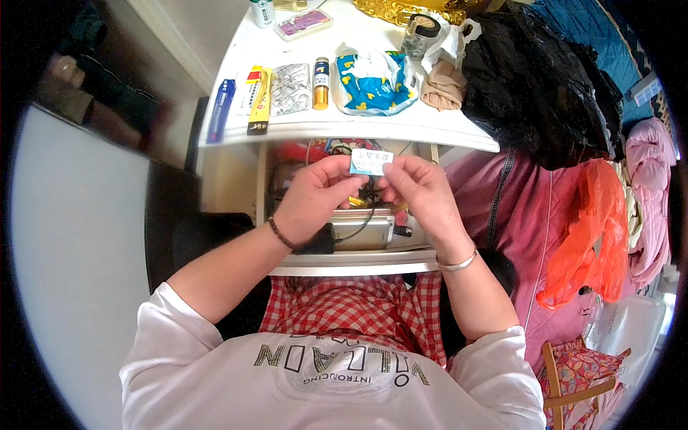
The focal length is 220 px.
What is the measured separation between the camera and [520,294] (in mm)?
309

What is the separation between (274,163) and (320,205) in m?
0.216

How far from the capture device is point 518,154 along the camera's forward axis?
0.320 meters

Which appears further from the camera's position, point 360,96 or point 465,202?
point 465,202

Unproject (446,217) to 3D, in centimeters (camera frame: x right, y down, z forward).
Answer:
(11.2, 0.1, 23.6)

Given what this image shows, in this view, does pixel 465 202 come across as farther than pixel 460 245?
Yes

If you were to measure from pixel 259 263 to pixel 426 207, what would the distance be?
20.1cm

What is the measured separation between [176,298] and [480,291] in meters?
0.394

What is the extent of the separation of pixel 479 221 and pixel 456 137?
0.710 feet

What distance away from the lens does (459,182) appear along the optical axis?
475 mm

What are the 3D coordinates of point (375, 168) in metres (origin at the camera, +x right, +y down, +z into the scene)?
(0.034, -0.059, 0.269)

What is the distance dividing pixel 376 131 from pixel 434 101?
98 millimetres

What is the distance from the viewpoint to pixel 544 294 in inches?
7.99

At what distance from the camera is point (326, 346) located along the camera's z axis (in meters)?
0.231

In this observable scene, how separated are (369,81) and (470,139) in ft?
0.562

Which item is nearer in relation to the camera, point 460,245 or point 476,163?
point 460,245

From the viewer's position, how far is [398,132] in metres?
0.277

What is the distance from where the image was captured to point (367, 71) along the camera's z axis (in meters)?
0.231

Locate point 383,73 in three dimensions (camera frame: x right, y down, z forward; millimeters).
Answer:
(44, -180, 234)

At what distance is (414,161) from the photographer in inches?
10.10

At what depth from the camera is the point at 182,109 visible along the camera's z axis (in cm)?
60.3
